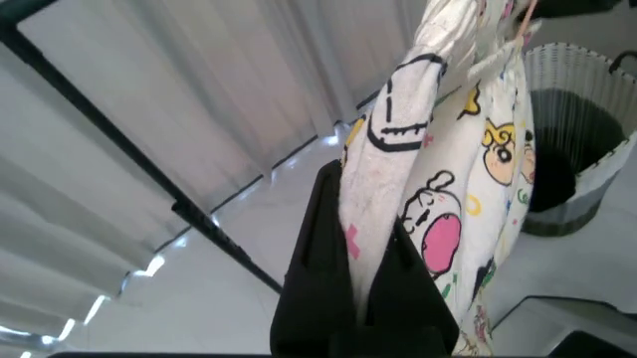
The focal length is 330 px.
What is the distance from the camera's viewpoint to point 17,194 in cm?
104.5

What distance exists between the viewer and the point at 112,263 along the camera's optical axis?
4.585 ft

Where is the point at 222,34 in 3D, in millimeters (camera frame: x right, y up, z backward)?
(-329, 534, -1149)

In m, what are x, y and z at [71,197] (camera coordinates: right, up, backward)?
(-0.876, -0.049, -1.158)

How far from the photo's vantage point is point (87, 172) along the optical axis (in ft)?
3.73

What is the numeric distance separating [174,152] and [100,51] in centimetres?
45.2

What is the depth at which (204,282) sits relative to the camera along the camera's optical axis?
1391 mm

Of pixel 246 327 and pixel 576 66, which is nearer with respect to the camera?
pixel 576 66

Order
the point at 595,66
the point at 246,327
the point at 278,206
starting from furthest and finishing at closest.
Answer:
1. the point at 278,206
2. the point at 246,327
3. the point at 595,66

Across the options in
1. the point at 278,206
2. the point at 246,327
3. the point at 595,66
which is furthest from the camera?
the point at 278,206

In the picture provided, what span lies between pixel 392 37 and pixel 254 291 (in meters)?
1.32

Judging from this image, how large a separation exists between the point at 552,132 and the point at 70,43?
5.112ft

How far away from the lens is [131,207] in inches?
51.72

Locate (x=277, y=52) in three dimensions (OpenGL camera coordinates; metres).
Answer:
(-0.150, 0.529, -1.299)

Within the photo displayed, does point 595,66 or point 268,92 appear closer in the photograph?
point 595,66

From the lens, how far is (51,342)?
1.39m

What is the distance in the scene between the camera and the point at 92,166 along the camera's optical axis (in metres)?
1.13

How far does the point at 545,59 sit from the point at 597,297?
2.365ft

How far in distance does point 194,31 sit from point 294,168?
76.0 centimetres

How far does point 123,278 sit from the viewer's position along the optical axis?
1.47 metres

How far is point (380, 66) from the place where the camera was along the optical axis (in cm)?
161.6

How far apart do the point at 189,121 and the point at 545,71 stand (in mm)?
1260

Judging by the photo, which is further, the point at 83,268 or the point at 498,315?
the point at 83,268
